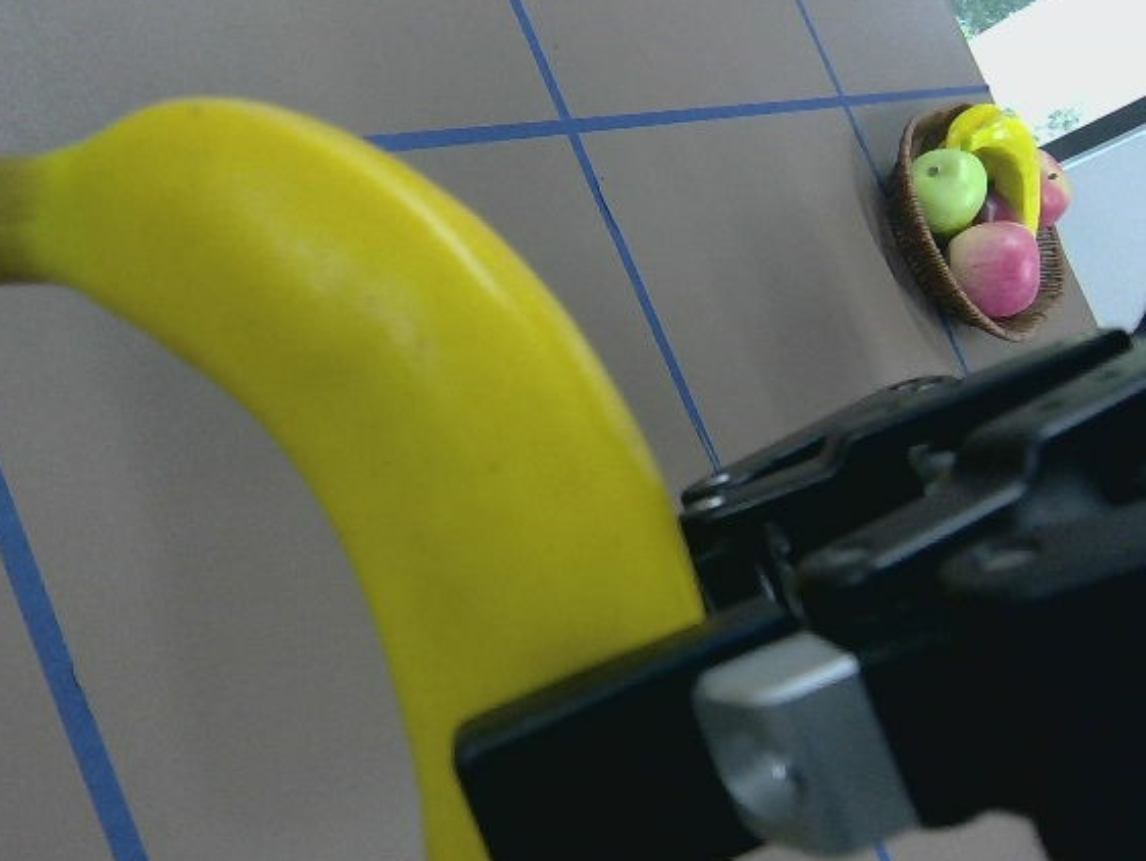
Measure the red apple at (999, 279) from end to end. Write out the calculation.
Actual size ≈ 8.5 cm
Opposite edges: (985, 223), (1008, 316)
Size in the image = √((1008 - 985)² + (316 - 223)²) = 96 px
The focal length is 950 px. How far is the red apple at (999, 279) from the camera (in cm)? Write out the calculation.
Depth = focal length · actual size / size in the image = 950 · 8.5 / 96 = 84.1 cm
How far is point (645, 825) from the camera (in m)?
0.101
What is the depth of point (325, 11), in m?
0.505
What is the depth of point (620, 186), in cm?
62.1
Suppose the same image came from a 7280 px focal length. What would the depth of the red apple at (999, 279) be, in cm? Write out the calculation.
Depth = focal length · actual size / size in the image = 7280 · 8.5 / 96 = 644.6 cm
